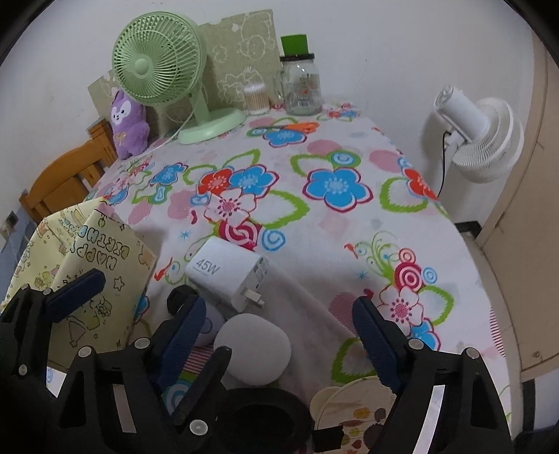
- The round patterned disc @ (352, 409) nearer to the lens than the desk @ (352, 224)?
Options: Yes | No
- Yes
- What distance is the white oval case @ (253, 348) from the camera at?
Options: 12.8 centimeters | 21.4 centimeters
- 12.8 centimeters
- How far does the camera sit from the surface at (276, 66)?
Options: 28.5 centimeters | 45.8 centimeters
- 45.8 centimeters
